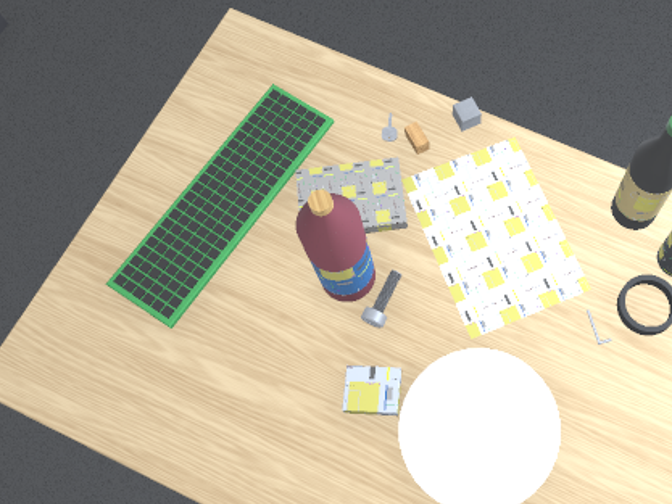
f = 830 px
Input: Distance of the bolt at <382, 301> from the lens?
Output: 1.29 m.
Input: Find the distance between the box at <371, 390> and the camera.
Output: 1.25 m.
Input: Work out how much farther the spot at pixel <442, 190> lies from the camera than the spot at pixel <643, 148> does.
Output: 0.24 m.
Input: distance from camera to the spot at pixel <669, 477>?
Output: 1.17 m.
Input: Measure how far the bolt at <382, 301> and the box at <371, 390> are from each other.
Output: 0.14 m.
